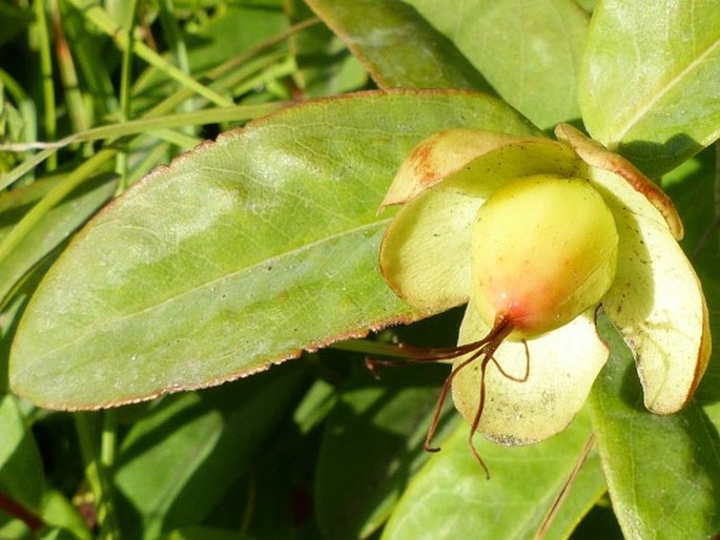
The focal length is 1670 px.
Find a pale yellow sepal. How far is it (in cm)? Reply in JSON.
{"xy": [655, 299], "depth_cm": 12.8}
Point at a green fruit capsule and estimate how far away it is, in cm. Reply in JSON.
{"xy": [541, 254], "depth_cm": 12.4}
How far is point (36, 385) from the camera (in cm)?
14.1
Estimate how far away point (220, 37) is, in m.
0.189
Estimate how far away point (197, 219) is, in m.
0.142
